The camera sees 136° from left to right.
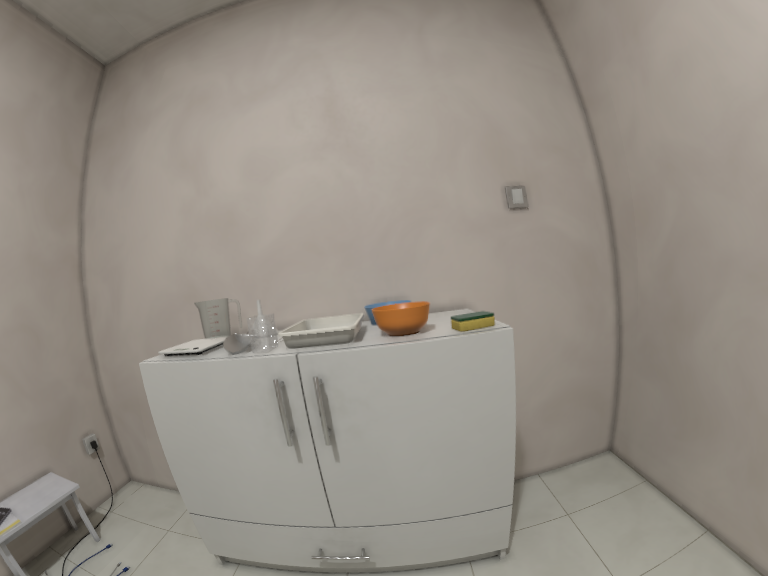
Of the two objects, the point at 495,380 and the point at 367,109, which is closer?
the point at 495,380

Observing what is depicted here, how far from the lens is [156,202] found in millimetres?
1151

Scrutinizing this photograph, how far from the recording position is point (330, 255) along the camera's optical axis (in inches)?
45.24

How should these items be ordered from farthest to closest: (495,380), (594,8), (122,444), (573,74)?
1. (122,444)
2. (573,74)
3. (594,8)
4. (495,380)

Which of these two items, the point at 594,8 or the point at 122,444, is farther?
the point at 122,444

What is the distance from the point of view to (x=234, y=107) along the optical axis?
1.133m

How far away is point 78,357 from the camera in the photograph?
1079mm

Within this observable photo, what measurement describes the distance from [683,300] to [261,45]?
6.486 ft

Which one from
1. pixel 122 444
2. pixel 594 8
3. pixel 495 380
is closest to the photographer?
pixel 495 380

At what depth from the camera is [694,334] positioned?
2.296ft

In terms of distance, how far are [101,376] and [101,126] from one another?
1.357 metres

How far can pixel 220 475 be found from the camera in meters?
0.722

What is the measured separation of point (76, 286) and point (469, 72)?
83.72 inches

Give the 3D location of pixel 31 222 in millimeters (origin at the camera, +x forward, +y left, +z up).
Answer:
(819, 1612, 300)

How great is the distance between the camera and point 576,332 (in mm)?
1146

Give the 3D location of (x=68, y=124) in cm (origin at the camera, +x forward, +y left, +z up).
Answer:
(96.8, 167.9, 87.0)

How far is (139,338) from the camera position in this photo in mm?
1173

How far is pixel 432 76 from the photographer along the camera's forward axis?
1.118 metres

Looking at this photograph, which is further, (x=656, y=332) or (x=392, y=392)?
(x=656, y=332)

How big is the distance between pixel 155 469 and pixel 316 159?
170.5 cm

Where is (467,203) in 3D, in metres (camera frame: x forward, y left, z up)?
(1.136, -0.307, 0.311)

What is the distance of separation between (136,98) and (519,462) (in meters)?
2.561

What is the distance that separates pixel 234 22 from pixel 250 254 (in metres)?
1.233
